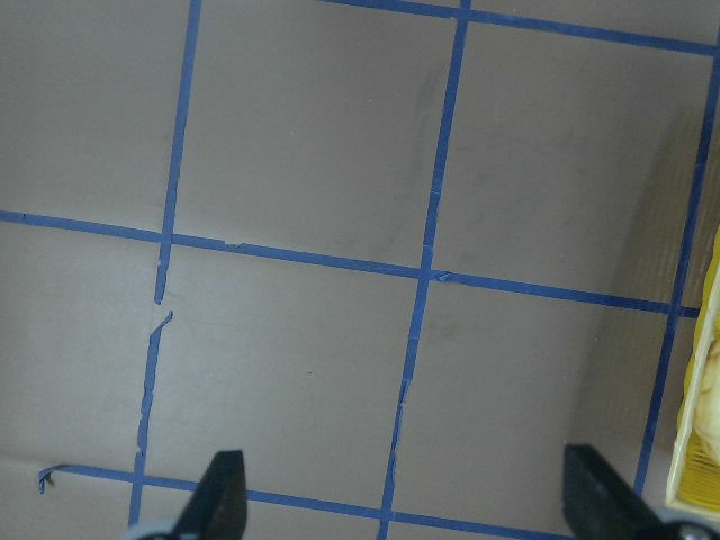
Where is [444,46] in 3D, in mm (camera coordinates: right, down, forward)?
(75, -202, 469)

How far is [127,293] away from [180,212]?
3.62 inches

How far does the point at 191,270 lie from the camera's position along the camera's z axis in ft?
1.600

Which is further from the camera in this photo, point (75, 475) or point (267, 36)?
point (75, 475)

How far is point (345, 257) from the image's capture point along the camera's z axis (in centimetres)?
48.5

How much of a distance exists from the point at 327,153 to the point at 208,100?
0.389 feet

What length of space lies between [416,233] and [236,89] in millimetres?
210

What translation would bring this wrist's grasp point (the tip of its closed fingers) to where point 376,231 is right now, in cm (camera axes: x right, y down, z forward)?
(0.1, -9.5, 32.2)

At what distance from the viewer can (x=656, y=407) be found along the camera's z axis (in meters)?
0.491

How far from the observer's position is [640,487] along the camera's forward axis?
49.7 centimetres

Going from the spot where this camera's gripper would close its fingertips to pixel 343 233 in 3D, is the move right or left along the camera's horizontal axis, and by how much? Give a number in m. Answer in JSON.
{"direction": "left", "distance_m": 0.029}

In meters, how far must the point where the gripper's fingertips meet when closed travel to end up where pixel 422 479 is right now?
0.371

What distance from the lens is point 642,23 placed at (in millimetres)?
465

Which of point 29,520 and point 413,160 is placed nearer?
point 413,160

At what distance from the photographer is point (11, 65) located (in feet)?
1.560

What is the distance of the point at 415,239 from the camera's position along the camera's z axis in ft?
1.583

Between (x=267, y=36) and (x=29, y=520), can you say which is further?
(x=29, y=520)

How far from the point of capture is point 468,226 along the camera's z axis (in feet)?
1.579

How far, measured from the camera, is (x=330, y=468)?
501 millimetres

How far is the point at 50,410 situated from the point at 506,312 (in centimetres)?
44.6

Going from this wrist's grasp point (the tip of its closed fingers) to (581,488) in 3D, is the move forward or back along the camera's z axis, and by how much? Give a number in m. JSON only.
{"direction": "back", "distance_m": 0.027}

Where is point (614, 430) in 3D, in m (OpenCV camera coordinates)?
(0.240, 0.150, 0.493)

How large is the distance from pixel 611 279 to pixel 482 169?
15.8 cm

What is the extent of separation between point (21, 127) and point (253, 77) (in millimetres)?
220

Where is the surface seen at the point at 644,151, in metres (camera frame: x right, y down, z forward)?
(0.257, -0.109, 0.473)
